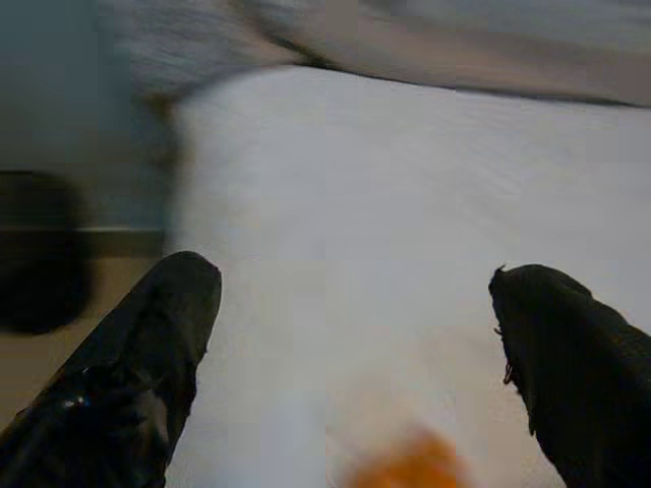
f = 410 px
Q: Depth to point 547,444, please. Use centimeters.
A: Point 547,444 sits about 7.8 centimeters away.
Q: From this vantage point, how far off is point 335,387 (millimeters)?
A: Roughly 265 millimeters.
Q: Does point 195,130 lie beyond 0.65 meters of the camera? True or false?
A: False.
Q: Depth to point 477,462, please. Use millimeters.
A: Depth: 237 millimeters.
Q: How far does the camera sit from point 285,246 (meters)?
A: About 0.358 meters from the camera.
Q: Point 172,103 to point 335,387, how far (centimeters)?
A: Around 44.3 centimeters.
